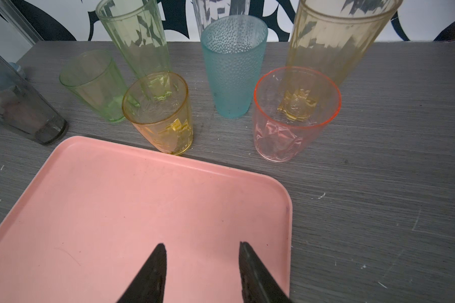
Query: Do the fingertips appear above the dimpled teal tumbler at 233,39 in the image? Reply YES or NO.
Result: NO.
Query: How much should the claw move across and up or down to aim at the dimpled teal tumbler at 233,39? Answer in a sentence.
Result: You point straight at the dimpled teal tumbler at 233,39 after moving 0.044 metres to the right and 0.114 metres up.
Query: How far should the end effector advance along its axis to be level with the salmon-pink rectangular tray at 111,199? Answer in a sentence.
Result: For the fingertips to be even with the salmon-pink rectangular tray at 111,199, the arm must advance 0.132 metres.
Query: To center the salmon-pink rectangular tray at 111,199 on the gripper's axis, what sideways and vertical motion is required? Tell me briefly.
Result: Go 0.132 metres to the left and 0.080 metres down.
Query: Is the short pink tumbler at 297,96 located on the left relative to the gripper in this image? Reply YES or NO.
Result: NO
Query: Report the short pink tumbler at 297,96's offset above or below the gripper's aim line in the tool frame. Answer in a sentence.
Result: For the arm to point straight at the short pink tumbler at 297,96, its up/down shift in the gripper's own frame is 0.051 metres up.
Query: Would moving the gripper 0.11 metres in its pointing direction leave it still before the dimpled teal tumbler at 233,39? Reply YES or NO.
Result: YES
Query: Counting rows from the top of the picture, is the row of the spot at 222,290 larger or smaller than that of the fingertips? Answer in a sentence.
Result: The row number is larger for the spot at 222,290.
